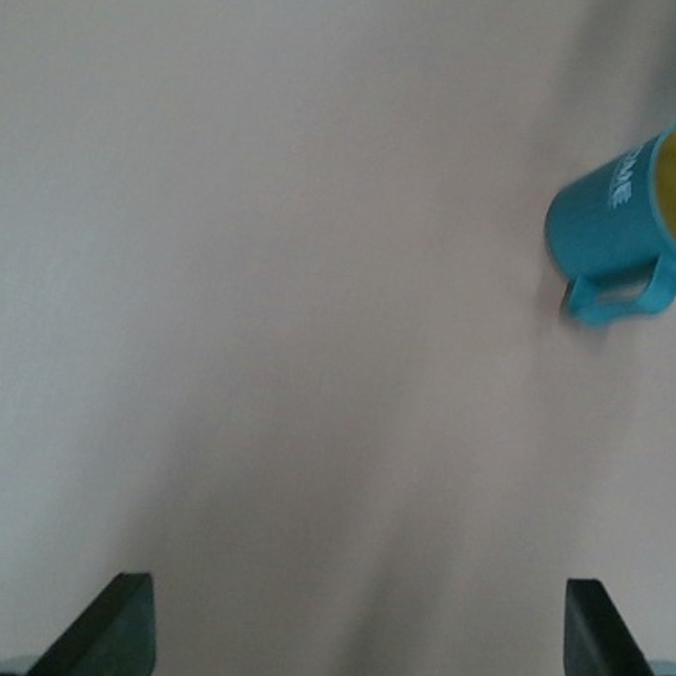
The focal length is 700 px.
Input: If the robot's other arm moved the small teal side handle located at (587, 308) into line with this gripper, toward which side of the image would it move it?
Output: left
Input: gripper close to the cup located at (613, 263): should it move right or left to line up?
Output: right
